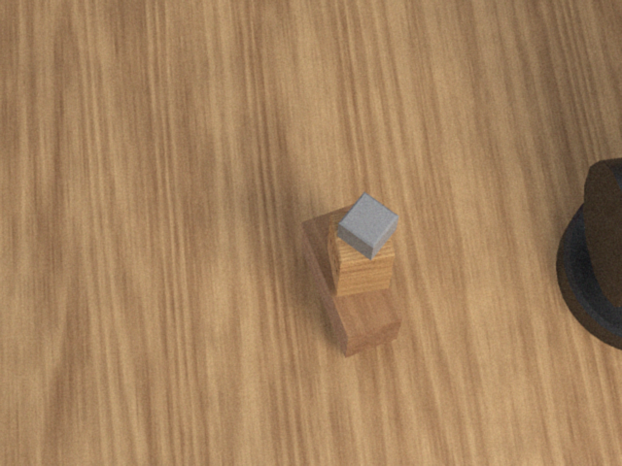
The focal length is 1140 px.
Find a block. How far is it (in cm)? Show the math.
Position in the image: (367, 225)
Edge pixels: (352, 246), (382, 205)
Size in pixels = sqrt((382 - 352)**2 + (246 - 205)**2) = 51 px
True size ~ 3.5 cm
Depth = focal length * true size / size in pixels = 1140 * 3.5 / 51 = 78.2 cm
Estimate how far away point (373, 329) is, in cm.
81.1
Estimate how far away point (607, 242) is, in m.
0.780
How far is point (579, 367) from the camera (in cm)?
86.0
